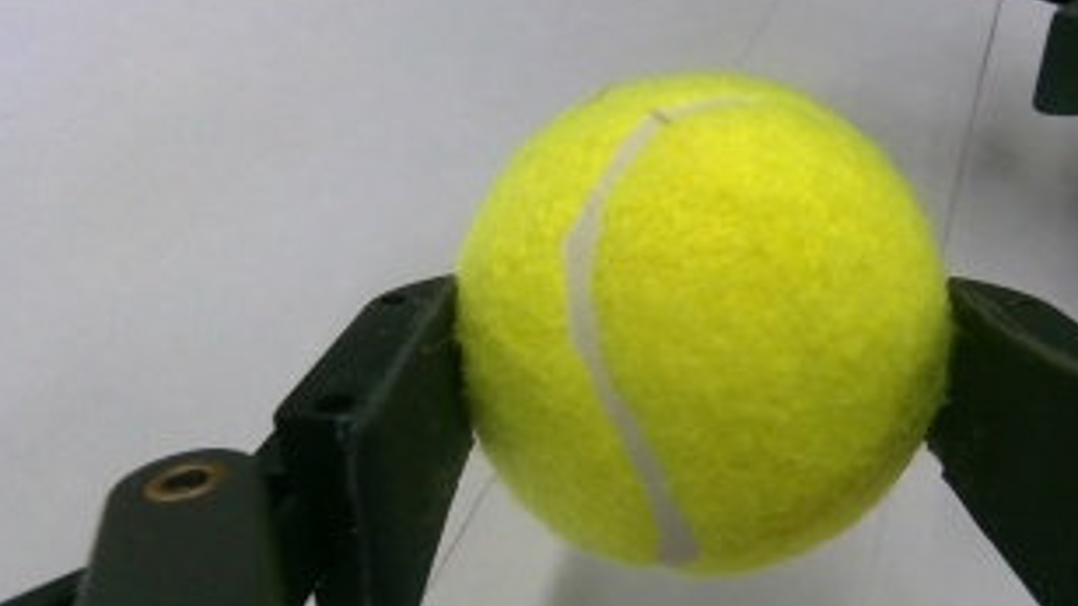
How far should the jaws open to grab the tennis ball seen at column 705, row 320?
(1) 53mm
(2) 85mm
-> (1)
